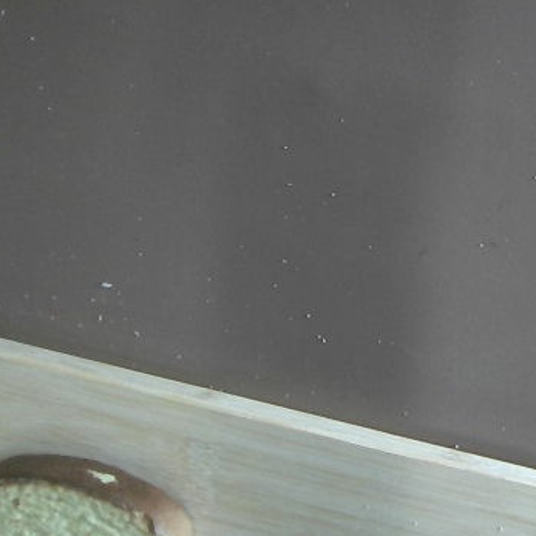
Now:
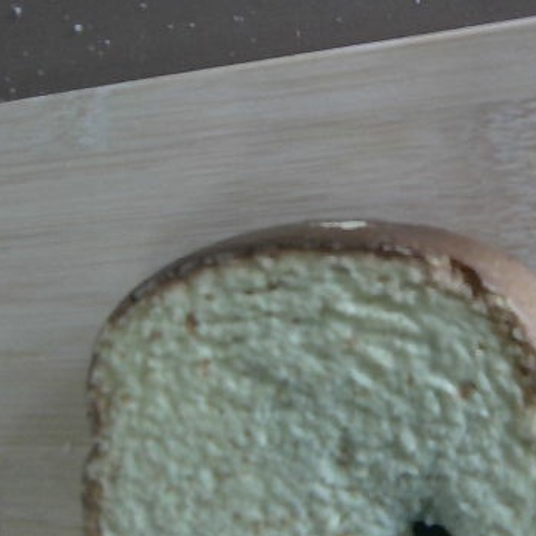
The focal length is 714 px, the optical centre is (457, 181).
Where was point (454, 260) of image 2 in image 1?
[146, 514]
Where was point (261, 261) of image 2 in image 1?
[58, 488]
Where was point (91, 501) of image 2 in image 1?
out of view
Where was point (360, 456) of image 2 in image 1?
out of view
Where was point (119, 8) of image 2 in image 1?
[11, 291]
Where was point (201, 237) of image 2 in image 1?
[27, 444]
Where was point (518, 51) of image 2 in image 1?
[211, 420]
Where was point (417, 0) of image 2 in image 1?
[179, 357]
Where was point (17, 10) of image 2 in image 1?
out of view
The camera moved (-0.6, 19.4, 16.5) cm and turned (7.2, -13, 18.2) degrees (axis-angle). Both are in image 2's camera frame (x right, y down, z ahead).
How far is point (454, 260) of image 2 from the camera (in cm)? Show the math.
Same point in image 1: (146, 514)
Lens distortion: small
Without the rotation = (146, 514) rotated by (-7.2, 13, -18.2) degrees = (439, 666)
Parallax in y = 666 - 260 = 406 px
Pixels from centre = 666 - 181 = 485 px
Depth = (focal length * move down - pixels from centre * move ahead) / parallax = (714 * 19.4 - 485 * 16.5) / 406 = (13851.6 - 8002.5) / 406 = 5849.1 / 406 = 14.4 cm
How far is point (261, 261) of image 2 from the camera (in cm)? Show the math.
Same point in image 1: (58, 488)
Lens distortion: small
Without the rotation = (58, 488) rotated by (-7.2, 13, -18.2) degrees = (351, 656)
Parallax in y = 656 - 261 = 395 px
Pixels from centre = 656 - 181 = 475 px
Depth = (focal length * move down - pixels from centre * move ahead) / parallax = (714 * 19.4 - 475 * 16.5) / 395 = (13851.6 - 7837.5) / 395 = 6014.1 / 395 = 15.2 cm
